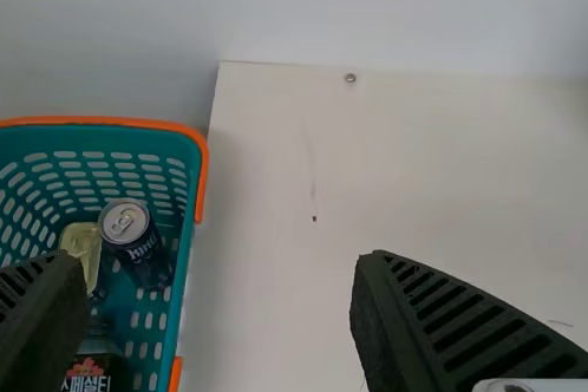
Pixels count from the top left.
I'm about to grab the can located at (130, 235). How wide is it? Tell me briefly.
5.2cm
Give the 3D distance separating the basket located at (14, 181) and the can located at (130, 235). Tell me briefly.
Straight line: 18.1cm.
